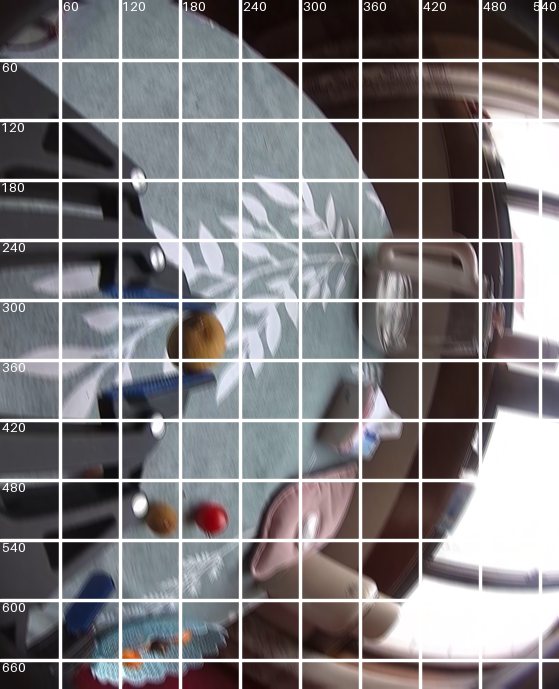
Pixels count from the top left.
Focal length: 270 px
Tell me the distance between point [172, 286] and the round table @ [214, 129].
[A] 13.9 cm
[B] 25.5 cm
[A]
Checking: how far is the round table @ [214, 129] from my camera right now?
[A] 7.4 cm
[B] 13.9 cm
[B]
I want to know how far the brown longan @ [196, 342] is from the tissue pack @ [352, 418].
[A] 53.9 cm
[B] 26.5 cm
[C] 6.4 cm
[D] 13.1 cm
[B]
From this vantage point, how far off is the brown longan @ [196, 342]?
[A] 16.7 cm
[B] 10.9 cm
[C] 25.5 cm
[B]
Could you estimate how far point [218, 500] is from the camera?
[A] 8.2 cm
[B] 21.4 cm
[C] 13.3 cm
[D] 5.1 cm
[B]
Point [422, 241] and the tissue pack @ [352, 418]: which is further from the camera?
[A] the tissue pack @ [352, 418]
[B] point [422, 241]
[A]
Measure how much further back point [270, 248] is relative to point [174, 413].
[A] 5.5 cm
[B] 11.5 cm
[B]
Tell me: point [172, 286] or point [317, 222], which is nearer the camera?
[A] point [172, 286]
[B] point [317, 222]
[A]
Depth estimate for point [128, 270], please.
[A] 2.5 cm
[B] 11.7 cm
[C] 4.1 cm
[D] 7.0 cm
[D]
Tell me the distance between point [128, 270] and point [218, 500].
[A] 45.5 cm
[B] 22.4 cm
[B]
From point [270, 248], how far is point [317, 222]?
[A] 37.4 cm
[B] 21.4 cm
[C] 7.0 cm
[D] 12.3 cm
[C]
